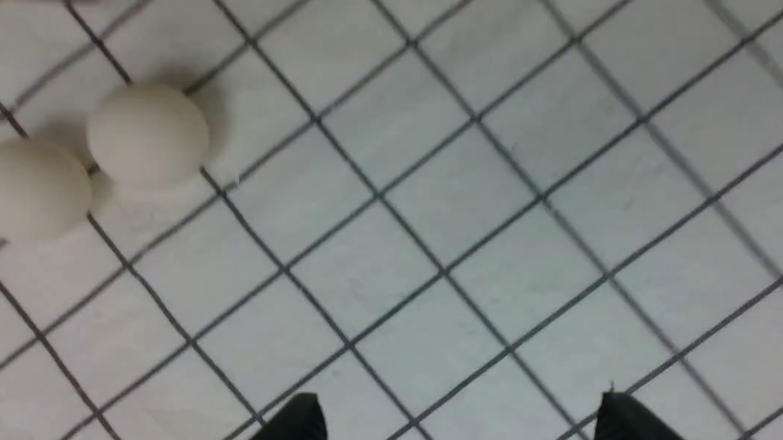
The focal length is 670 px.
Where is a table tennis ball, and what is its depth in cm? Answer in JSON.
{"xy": [146, 135], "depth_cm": 24.9}
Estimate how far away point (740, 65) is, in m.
0.263
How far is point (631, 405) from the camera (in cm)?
10.9
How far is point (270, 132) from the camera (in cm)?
27.7
